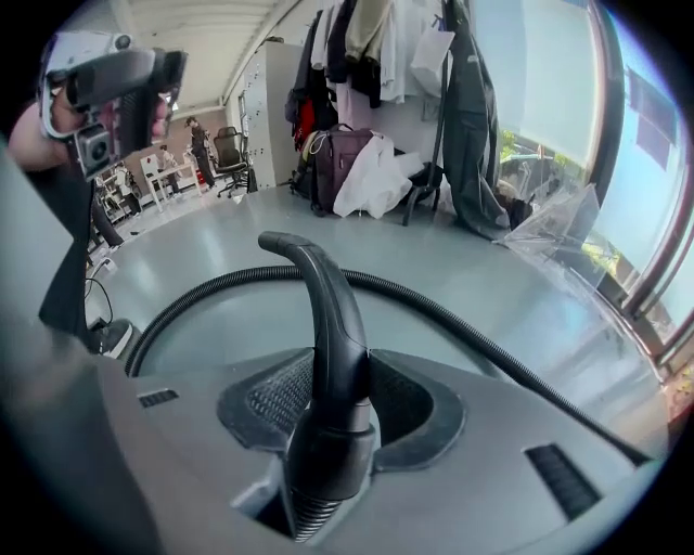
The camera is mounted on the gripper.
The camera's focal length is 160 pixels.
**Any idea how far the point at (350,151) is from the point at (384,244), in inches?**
18.5 in

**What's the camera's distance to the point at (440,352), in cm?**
30.0 cm

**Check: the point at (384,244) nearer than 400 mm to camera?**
nope

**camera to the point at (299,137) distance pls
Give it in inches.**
44.7 in

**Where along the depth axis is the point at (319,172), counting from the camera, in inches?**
29.3 in

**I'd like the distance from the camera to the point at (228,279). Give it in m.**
0.404 m

